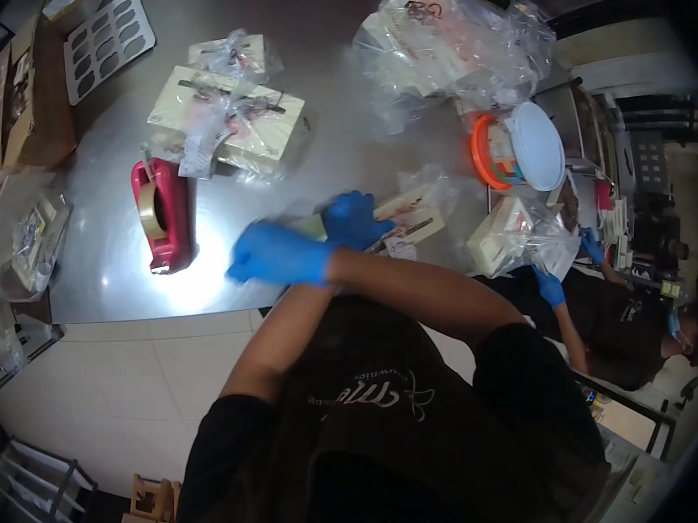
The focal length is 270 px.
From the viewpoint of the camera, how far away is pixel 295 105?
1.106ft

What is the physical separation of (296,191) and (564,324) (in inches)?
35.51

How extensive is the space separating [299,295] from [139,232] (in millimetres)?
367

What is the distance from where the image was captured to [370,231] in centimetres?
46.7

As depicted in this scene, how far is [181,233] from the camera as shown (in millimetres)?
406

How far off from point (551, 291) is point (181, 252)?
1.044 m

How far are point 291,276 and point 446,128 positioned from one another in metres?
0.581

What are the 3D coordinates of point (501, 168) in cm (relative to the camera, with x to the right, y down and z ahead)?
(39.2, -23.4, 57.3)

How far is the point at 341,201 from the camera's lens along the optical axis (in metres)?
0.482

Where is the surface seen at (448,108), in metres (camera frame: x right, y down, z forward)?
(0.269, -0.399, 0.587)

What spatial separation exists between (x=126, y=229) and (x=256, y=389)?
41.8 cm

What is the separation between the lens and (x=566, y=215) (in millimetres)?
780

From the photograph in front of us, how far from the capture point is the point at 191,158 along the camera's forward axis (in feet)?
1.049

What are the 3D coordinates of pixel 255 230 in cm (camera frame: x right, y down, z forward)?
(-10.8, -3.6, 29.5)

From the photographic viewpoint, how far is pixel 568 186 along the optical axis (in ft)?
2.705

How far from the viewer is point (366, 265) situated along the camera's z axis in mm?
278

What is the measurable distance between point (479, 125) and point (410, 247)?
1.405 feet

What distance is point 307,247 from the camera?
0.275 meters
